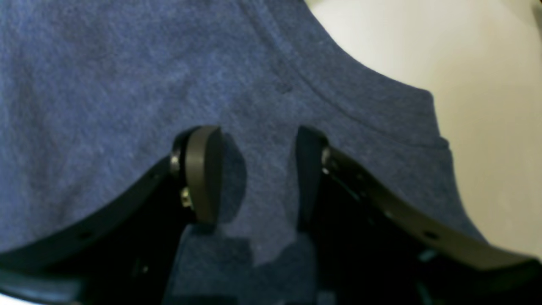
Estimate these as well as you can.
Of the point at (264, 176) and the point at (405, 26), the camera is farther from the point at (405, 26).
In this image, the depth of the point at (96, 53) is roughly 13.0 cm.
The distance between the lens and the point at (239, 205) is 11.5 cm.
